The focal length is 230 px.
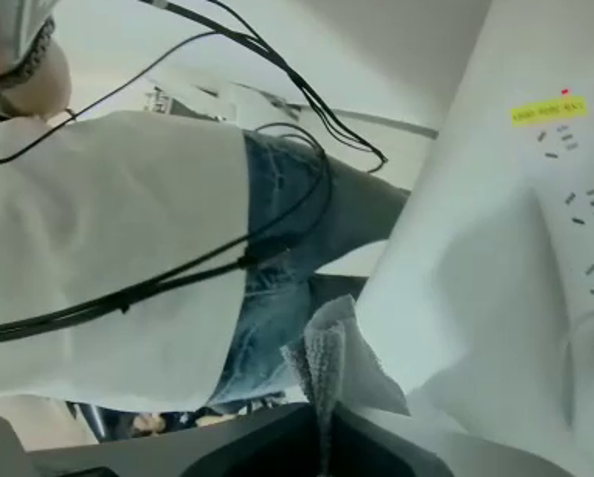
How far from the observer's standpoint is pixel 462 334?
138mm

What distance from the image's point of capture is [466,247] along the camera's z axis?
0.482 ft

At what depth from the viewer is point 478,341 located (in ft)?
0.422

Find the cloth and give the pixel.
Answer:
[329,353]

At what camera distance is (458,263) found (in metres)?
0.150

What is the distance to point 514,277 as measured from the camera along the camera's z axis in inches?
4.61
